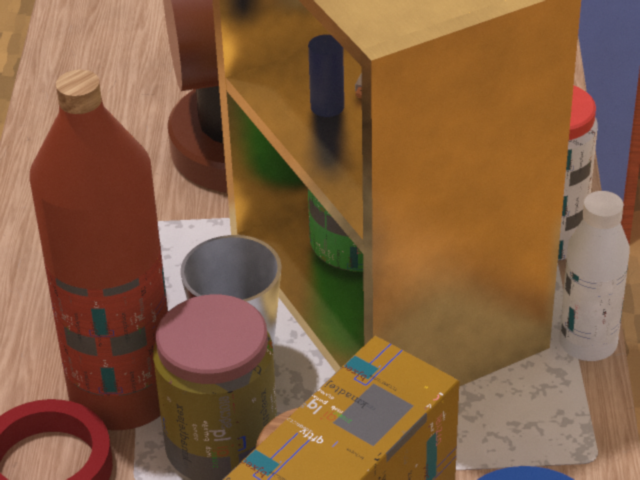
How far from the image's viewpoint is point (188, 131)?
1.61 meters

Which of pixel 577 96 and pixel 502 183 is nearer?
pixel 502 183

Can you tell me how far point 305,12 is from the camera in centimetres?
142.1

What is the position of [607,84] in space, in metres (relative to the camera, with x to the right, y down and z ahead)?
(0.441, -0.239, 2.683)

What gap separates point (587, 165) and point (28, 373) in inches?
19.41

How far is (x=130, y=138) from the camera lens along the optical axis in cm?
125.1

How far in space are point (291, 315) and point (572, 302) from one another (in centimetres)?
24.0

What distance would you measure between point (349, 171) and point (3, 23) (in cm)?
223.3

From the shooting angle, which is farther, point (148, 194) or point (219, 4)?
point (219, 4)

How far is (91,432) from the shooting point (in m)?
1.35

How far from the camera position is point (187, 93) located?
165.6 cm

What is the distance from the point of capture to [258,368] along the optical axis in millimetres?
1280

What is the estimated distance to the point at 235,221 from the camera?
5.013 feet

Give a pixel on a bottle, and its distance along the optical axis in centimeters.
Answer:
[100, 255], 126.0 centimeters

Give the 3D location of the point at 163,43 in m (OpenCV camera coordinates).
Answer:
(-0.159, -0.199, 1.774)

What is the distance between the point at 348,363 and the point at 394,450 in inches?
2.82

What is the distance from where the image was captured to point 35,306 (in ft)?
4.90

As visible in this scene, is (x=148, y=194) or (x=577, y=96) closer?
(x=148, y=194)

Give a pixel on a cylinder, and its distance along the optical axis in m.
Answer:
(326, 76), 1.353 m
